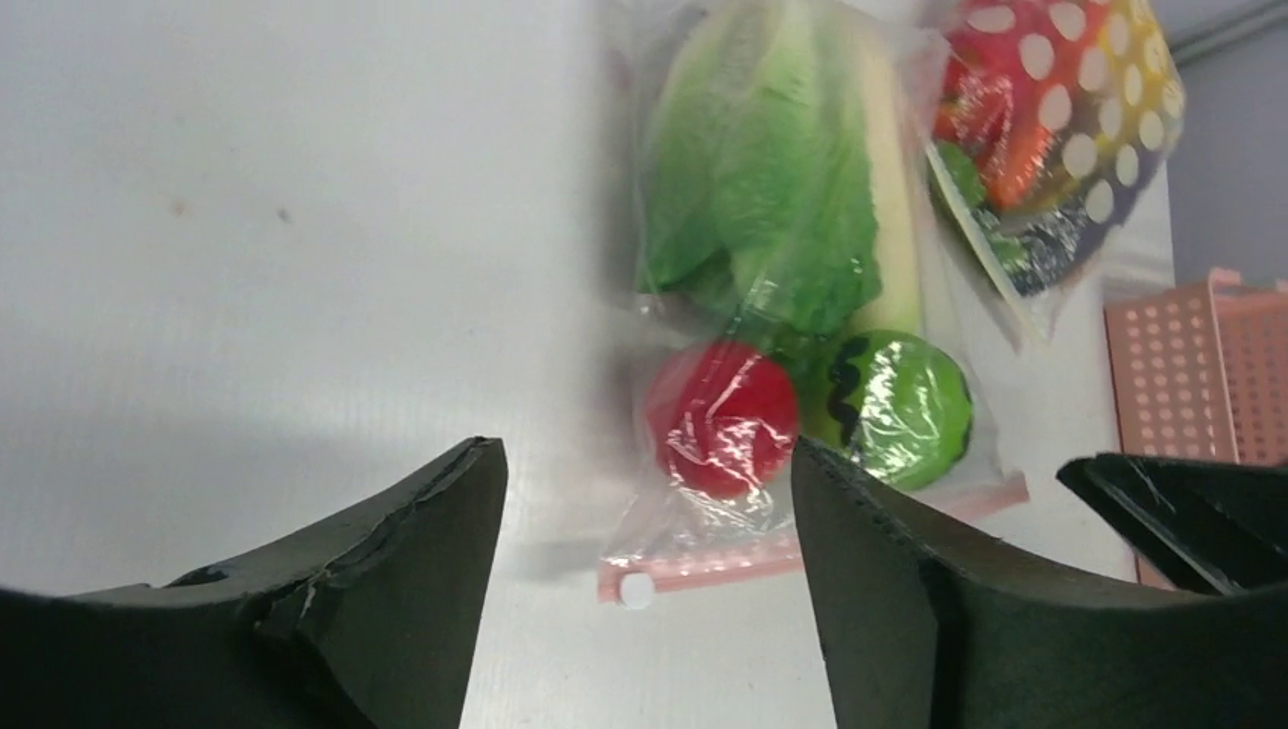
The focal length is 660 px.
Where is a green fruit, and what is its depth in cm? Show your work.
Location: (892, 416)
Edges: (830, 367), (966, 447)
Span in the image = sqrt((966 - 830)^2 + (447 - 367)^2) = 158 px
True span: about 7.3 cm
Depth = focal length * true span / span in the image = 660 * 7.3 / 158 = 30.5 cm
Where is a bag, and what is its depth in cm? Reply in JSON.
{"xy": [793, 284], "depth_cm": 29.2}
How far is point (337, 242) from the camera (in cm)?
28.8
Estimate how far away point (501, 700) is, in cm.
30.3
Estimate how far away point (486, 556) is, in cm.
13.5
